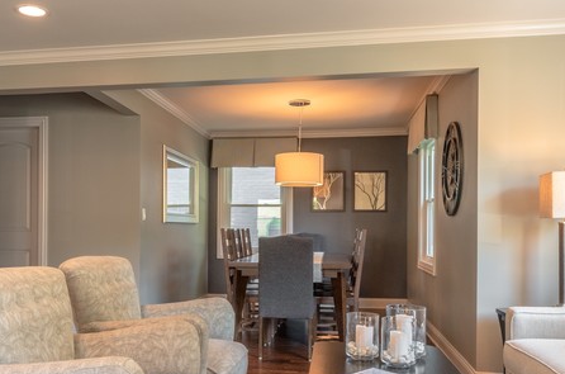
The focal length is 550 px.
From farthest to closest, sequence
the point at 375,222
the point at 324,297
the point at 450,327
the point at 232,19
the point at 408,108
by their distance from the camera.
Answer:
the point at 375,222 → the point at 408,108 → the point at 324,297 → the point at 450,327 → the point at 232,19

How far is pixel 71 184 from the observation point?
5224mm

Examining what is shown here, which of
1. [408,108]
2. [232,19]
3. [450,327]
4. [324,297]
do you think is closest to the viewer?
[232,19]

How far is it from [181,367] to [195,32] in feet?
7.48

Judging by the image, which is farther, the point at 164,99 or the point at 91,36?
the point at 164,99

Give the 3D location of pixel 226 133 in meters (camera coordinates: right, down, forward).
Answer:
(-0.79, -0.70, 7.51)

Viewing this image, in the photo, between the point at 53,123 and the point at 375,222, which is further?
the point at 375,222

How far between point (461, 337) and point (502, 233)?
865 mm

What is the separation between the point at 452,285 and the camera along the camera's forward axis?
4292 millimetres

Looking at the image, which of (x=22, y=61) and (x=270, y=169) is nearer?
(x=22, y=61)

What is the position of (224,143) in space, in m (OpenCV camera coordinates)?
(-0.80, -0.56, 7.44)

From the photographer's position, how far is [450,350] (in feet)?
14.0

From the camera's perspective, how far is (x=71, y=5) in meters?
3.18

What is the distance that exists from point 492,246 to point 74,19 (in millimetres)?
2965

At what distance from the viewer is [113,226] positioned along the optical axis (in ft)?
16.8

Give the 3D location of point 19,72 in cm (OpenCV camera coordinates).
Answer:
(-196, -84, 401)

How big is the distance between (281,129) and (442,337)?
3.64 m

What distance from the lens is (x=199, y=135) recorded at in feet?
23.6

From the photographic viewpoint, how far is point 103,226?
5127 mm

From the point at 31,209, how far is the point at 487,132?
4.14m

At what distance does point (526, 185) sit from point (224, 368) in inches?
88.9

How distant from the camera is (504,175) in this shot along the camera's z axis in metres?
3.59

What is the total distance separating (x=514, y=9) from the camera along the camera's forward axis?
3385 mm
